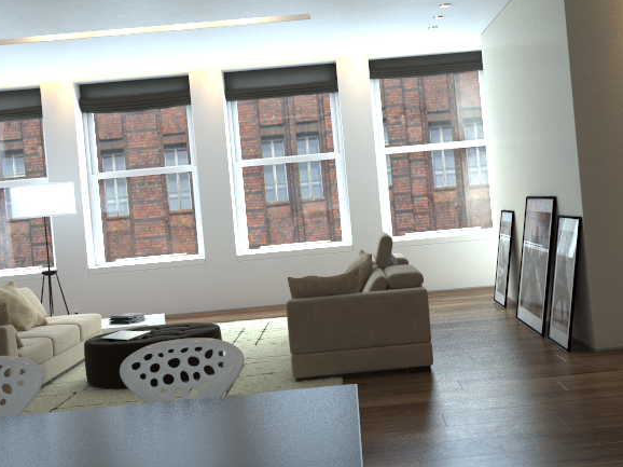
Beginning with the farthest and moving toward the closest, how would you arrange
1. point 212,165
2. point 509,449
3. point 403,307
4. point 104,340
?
point 212,165 > point 104,340 > point 403,307 > point 509,449

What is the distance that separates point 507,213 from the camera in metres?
10.0

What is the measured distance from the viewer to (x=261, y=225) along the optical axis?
40.4ft

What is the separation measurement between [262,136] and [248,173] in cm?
51

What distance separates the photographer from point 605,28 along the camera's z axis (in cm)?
683

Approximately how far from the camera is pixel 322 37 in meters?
10.1

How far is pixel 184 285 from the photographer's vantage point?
39.5ft

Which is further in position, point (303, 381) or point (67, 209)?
point (67, 209)

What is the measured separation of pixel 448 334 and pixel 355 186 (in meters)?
3.92

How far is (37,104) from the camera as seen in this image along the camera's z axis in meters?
12.3

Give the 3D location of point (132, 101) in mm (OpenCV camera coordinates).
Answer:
(-2269, -1670, 12202)

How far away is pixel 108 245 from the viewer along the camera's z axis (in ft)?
40.7

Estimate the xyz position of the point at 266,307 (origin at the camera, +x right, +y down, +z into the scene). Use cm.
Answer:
(-55, 91, 1191)

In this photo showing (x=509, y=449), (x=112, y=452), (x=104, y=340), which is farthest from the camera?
(x=104, y=340)

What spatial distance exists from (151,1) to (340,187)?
4.97m

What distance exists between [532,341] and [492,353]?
527mm

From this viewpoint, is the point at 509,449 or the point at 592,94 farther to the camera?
the point at 592,94

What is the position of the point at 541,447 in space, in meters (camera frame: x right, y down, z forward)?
(1.11, 1.03, 4.61)

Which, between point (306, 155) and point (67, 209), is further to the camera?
point (306, 155)

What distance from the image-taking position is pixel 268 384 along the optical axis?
6.81 metres

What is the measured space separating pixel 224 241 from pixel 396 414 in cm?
668

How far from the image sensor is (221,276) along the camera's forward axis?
1203cm

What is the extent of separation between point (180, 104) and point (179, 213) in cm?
139
